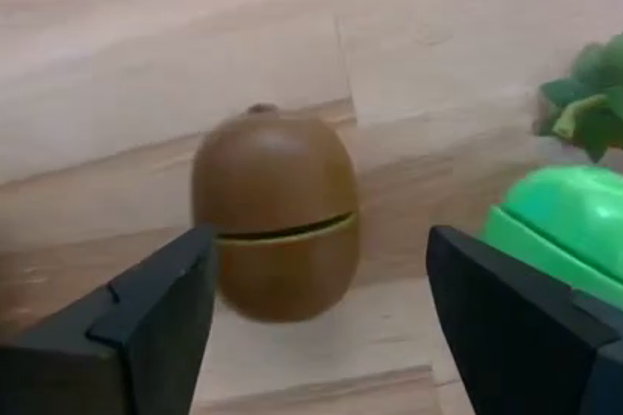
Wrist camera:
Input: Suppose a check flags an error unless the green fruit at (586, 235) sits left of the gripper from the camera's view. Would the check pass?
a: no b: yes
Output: a: no
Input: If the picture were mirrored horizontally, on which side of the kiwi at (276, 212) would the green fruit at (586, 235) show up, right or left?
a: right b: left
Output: b: left
